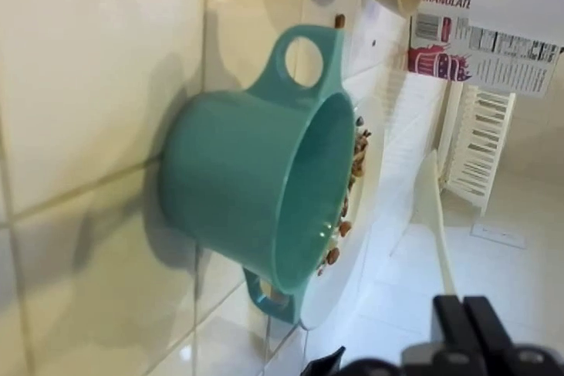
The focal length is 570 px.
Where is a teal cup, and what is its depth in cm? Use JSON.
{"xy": [258, 146], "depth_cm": 22.4}
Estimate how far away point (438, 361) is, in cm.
12.7
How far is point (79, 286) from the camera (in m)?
0.21
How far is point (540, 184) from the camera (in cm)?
158.7
